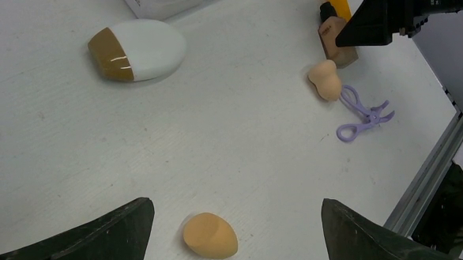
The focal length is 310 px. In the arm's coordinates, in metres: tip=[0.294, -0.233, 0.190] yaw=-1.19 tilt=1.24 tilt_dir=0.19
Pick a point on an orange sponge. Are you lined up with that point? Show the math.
Orange sponge: pixel (210, 235)
Going straight down, the gripper lands at: (155, 235)
Error right in the image ≈ 0.042 m
Error up in the image ≈ -0.001 m
Image right, in the arm's axes = (cos(yaw), sin(yaw)) = (cos(-1.19), sin(-1.19)) = (0.372, -0.928)
Image up, in the arm's axes = (-sin(yaw), cos(yaw)) = (0.928, 0.372)
Move = error right · image right + error up · image up = 0.042 · (0.372, -0.928) + (-0.001) · (0.928, 0.372) = (0.015, -0.039) m
New position = tip + move = (0.294, -0.233) + (0.015, -0.039) = (0.309, -0.272) m
Distance to move = √(0.015² + (-0.039)²) = 0.042 m
Lined up (within 0.02 m)? 0.042 ≥ 0.02, so no
